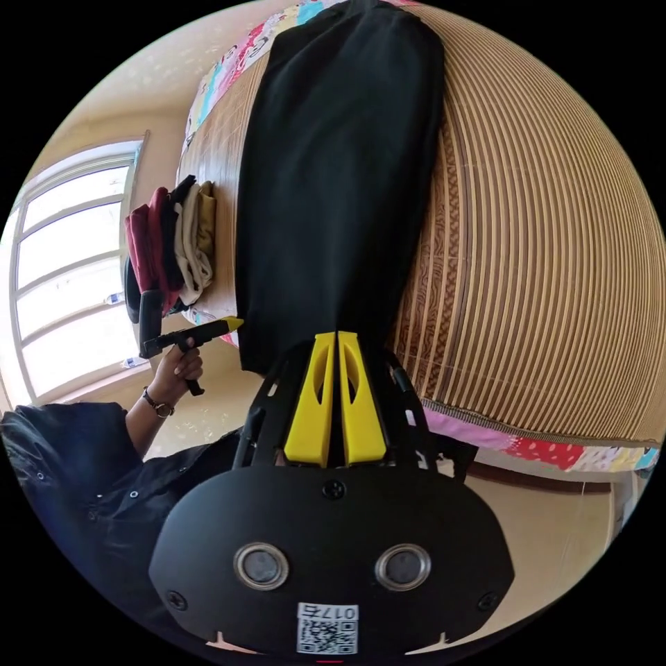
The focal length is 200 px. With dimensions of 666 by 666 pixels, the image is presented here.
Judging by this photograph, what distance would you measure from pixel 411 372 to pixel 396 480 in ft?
0.614

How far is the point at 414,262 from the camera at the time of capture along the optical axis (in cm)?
18.2

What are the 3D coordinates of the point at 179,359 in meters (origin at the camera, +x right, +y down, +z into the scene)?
(-0.259, 0.034, 0.283)

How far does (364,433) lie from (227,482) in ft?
0.160

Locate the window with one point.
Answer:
[66, 278]

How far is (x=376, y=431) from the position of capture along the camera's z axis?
66 millimetres

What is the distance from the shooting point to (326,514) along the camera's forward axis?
39 mm

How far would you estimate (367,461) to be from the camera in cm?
5.9

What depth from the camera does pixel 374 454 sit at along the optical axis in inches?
2.33

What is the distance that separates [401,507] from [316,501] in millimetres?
23

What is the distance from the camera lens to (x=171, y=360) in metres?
0.275

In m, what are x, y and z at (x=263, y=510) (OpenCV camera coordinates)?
(-0.017, 0.045, 0.038)

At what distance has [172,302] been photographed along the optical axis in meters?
0.416

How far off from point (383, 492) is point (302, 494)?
0.87 inches

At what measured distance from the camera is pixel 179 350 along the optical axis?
27.8cm
